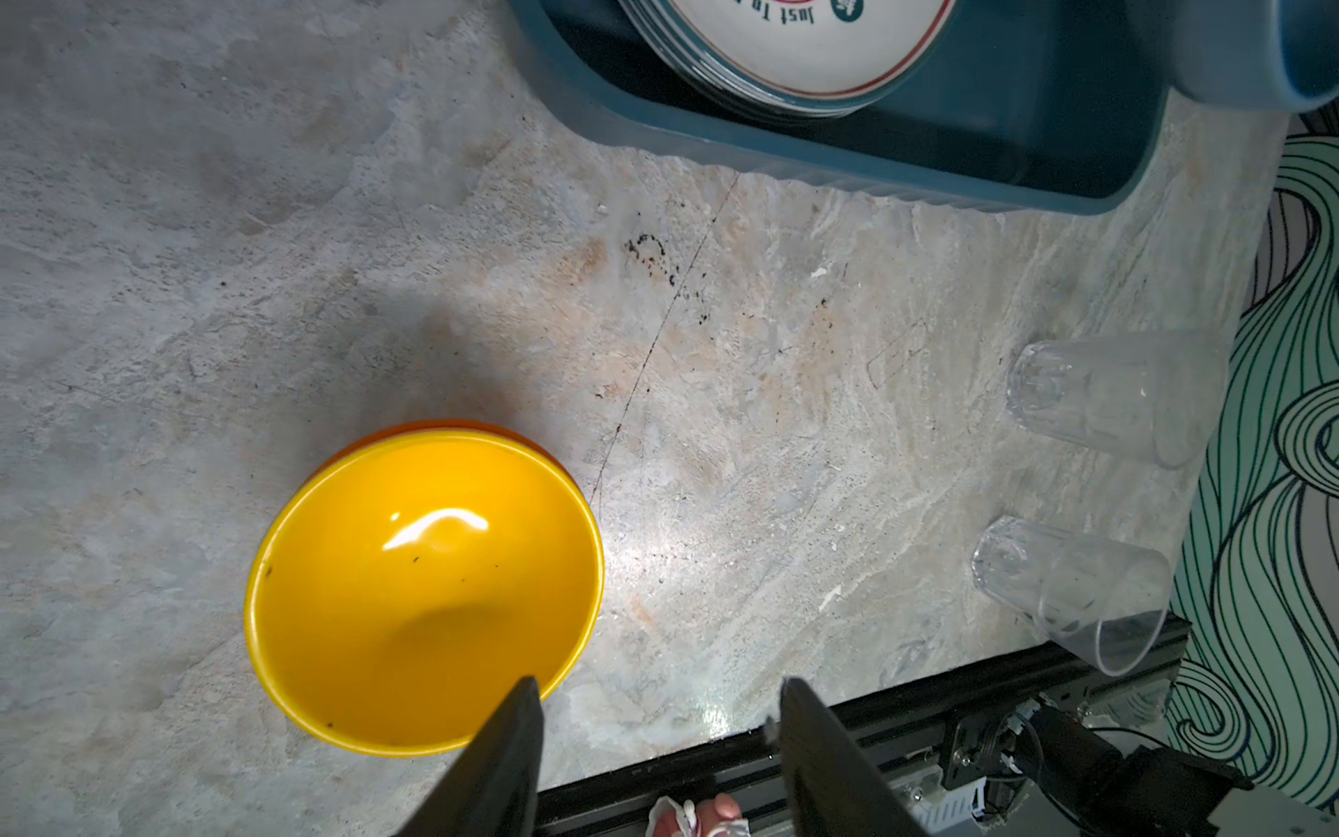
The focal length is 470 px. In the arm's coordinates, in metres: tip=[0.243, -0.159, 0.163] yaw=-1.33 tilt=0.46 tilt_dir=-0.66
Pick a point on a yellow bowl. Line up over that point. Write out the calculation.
Yellow bowl: pixel (425, 588)
Going straight down, the gripper lands at: (561, 524)
Error right in the picture ~ -0.054 m
Error up in the picture ~ -0.034 m
Picture right, in the arm's axes = (cos(yaw), sin(yaw)) = (cos(-1.33), sin(-1.33)) = (0.238, -0.971)
Picture up, in the arm's axes = (-sin(yaw), cos(yaw)) = (0.971, 0.238)
Move = error right * picture right + error up * picture up = -0.054 * (0.238, -0.971) + (-0.034) * (0.971, 0.238) = (-0.046, 0.044) m
New position = tip + move = (0.243, -0.159) + (-0.046, 0.044) = (0.197, -0.115) m
Length of the move = sqrt((-0.046)**2 + 0.044**2) = 0.064 m
Lined up before moving (within 0.02 m)? 0.064 >= 0.02, so no
